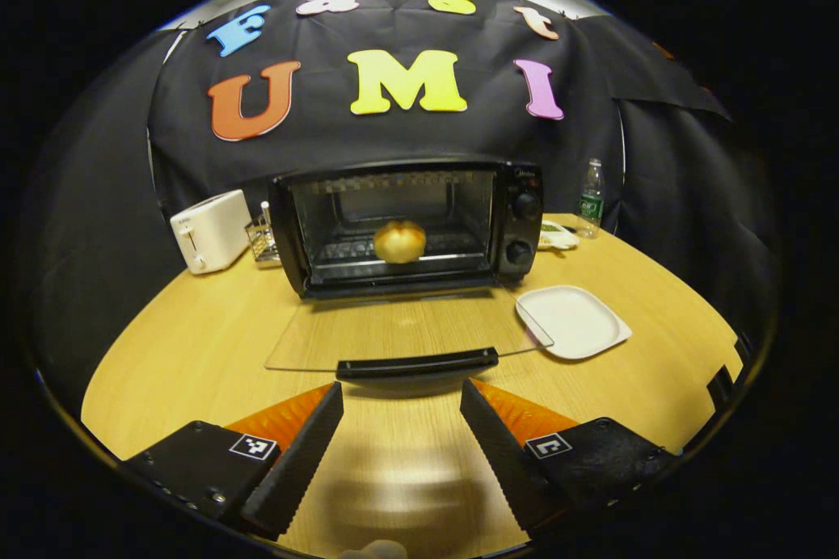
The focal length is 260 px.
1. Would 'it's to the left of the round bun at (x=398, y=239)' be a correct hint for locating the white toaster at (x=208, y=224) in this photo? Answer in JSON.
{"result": "yes"}
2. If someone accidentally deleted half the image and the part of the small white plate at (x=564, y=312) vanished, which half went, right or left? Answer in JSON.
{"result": "right"}
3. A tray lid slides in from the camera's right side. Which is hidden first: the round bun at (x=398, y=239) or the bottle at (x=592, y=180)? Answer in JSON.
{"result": "the bottle"}
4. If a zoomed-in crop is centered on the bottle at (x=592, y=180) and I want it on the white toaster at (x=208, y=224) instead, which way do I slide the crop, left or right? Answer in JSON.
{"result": "left"}
